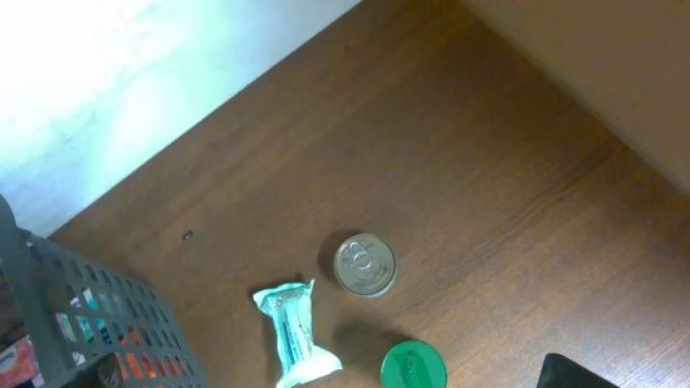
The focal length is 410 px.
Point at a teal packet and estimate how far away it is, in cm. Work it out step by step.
Pixel: (309, 363)
Opposite edges: (279, 287), (310, 380)
Size in pixels = sqrt((310 - 279)**2 + (380 - 287)**2) = 98 px
Physical size ~ 11.5 cm
Distance = focal length * physical size / size in pixels = 410 * 11.5 / 98 = 48.1 cm
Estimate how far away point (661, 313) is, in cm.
45.3
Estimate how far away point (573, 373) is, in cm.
8.2
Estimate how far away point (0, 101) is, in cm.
43.0
